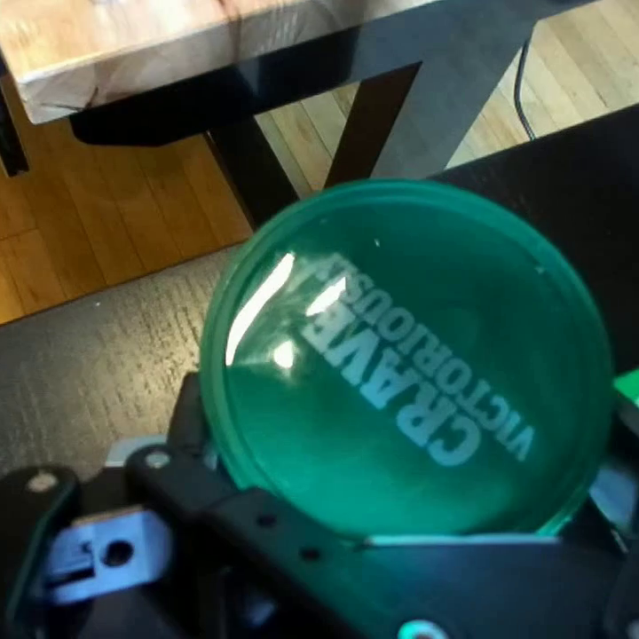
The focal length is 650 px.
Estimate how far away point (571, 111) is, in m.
1.399
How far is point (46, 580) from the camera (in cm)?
9.4
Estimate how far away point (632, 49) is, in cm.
148.0
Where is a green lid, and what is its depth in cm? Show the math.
Pixel: (406, 375)
Endpoints: (200, 361), (609, 353)
Size in pixels = sqrt((609 - 200)^2 + (361 - 353)^2) = 409 px
Actual size: about 8.9 cm
Depth = focal length * actual size / size in pixels = 650 * 8.9 / 409 = 14.1 cm
